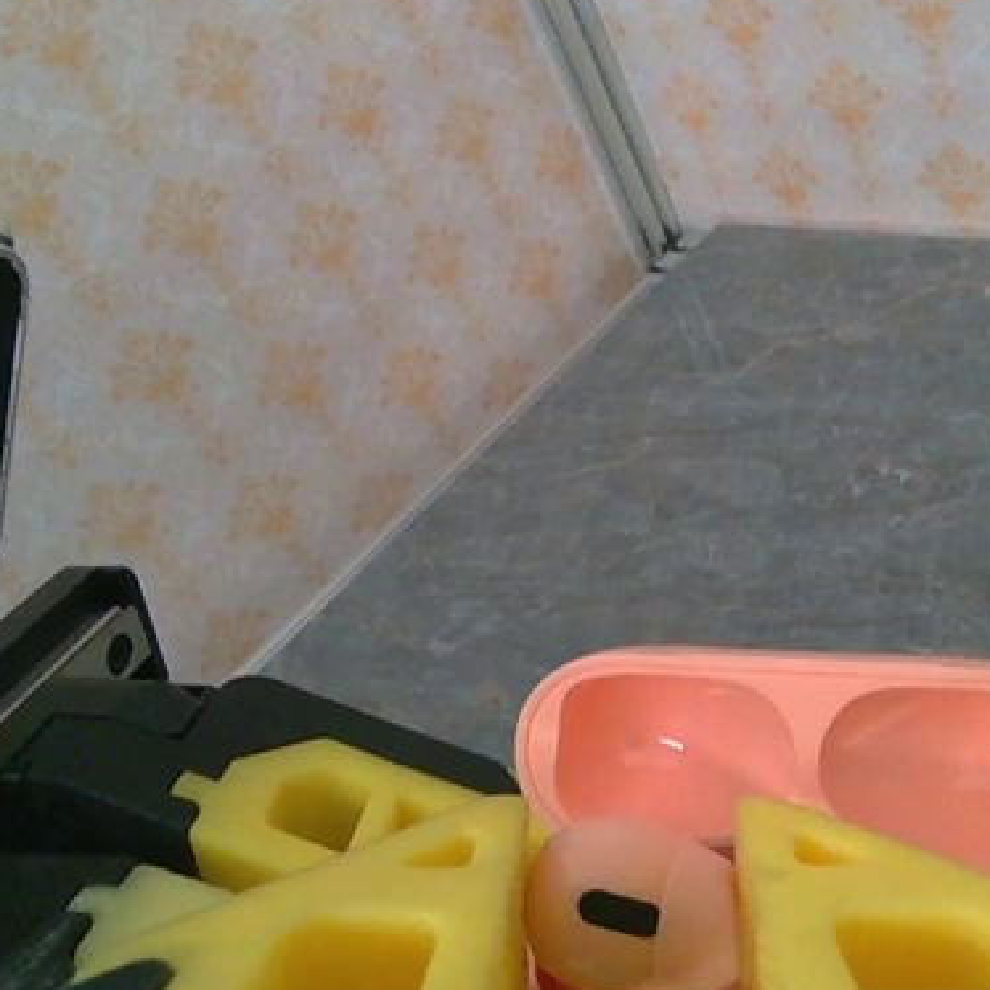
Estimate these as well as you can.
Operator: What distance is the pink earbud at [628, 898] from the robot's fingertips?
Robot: approx 6 millimetres
